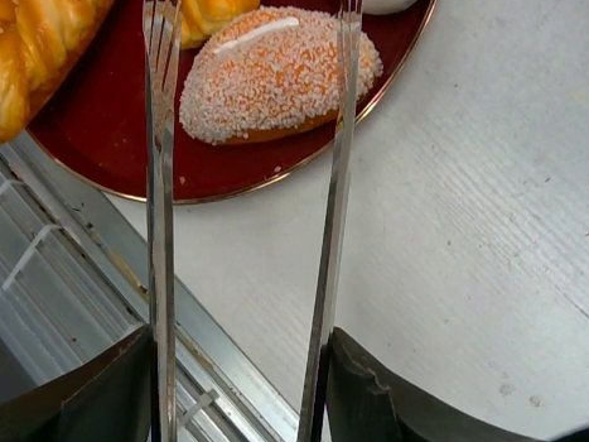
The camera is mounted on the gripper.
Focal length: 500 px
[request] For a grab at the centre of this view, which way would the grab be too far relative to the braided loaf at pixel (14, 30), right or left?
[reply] Right
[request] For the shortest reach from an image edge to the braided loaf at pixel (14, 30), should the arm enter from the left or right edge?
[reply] Left
